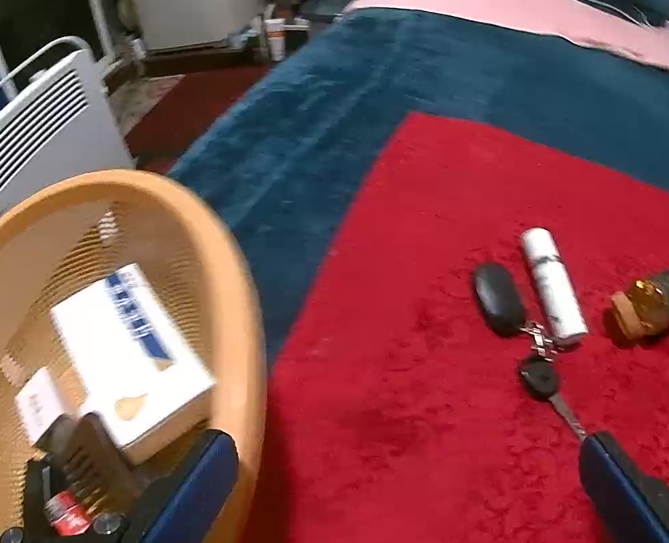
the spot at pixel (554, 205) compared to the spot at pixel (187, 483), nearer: the spot at pixel (187, 483)
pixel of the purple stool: no purple stool in view
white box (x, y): (129, 354)
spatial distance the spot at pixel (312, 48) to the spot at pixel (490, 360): 52.8cm
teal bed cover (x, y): (346, 94)
